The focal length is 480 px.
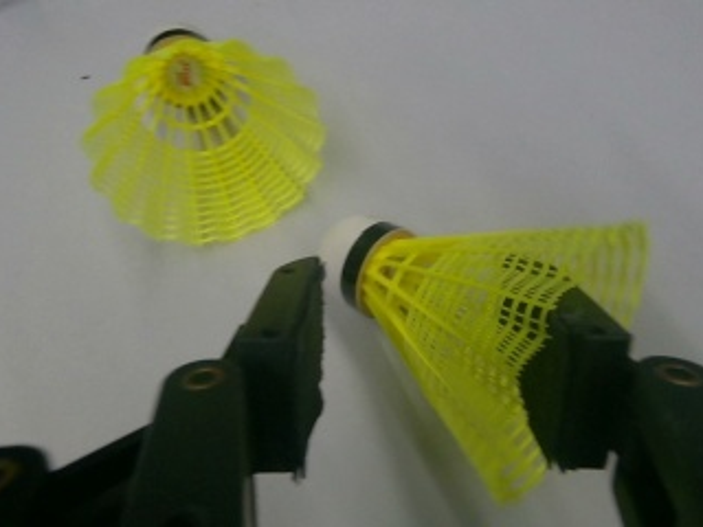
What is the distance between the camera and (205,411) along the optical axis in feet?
0.202

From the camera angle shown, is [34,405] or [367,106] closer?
[34,405]

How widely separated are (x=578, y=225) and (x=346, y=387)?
0.090 meters

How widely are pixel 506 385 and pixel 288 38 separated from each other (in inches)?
6.56

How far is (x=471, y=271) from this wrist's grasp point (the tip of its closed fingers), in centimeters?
1.9

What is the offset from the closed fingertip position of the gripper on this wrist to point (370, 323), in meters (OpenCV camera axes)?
(-0.008, 0.012, 0.036)

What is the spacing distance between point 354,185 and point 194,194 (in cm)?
5.5

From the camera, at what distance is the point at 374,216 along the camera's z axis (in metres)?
0.162

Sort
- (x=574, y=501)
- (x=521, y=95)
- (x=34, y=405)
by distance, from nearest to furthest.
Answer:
(x=574, y=501)
(x=34, y=405)
(x=521, y=95)

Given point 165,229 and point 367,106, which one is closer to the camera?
point 165,229

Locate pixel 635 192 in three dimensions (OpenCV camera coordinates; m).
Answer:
(0.094, -0.024, 0.153)

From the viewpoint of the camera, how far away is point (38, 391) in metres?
0.154

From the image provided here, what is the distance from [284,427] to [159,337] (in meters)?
0.096

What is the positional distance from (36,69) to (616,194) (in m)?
0.235

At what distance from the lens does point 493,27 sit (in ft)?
0.610

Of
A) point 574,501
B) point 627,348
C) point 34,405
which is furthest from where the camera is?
point 34,405

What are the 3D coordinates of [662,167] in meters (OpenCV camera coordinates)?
(0.104, -0.032, 0.155)

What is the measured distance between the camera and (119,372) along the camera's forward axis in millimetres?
153

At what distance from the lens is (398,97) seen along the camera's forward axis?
179 millimetres

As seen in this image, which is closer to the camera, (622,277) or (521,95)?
(622,277)

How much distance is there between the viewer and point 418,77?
18.1cm

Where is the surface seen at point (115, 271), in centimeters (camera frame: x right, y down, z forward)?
(-8.0, 0.3, 16.6)

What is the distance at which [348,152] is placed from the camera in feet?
0.566

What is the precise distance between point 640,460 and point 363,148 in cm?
13.4

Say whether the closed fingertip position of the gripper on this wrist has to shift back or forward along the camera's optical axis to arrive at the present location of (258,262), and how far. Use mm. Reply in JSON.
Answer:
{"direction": "forward", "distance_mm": 49}

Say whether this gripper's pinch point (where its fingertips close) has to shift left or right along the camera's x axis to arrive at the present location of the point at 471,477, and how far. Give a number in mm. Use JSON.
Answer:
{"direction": "right", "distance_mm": 19}

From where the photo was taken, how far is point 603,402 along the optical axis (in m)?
0.071
